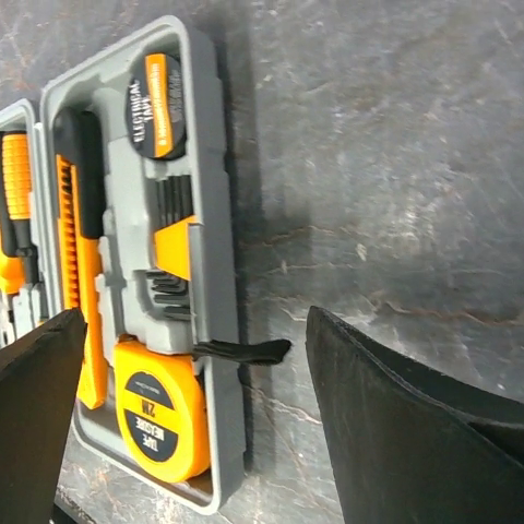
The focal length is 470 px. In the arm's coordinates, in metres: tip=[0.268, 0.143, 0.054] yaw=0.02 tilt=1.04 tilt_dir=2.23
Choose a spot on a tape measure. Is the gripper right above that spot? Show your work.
Tape measure: at (161, 395)
Spot straight below the gripper: (284, 297)
Gap right in the picture ~ -0.045 m
Gap up in the picture ~ -0.045 m
Picture right, in the arm's axes = (cos(yaw), sin(yaw)) = (cos(0.02), sin(0.02)) = (1.000, 0.020)
Picture up, in the arm's axes = (-sin(yaw), cos(yaw)) = (-0.020, 1.000)
Move = gap right * picture right + gap up * picture up = -0.045 * (1.000, 0.020) + (-0.045) * (-0.020, 1.000) = (-0.044, -0.046) m
New position = tip + move = (0.268, 0.143) + (-0.044, -0.046) = (0.224, 0.097) m
Length of the move = sqrt((-0.044)**2 + (-0.046)**2) = 0.064 m
Lined up (within 0.02 m)? 0.064 >= 0.02, so no
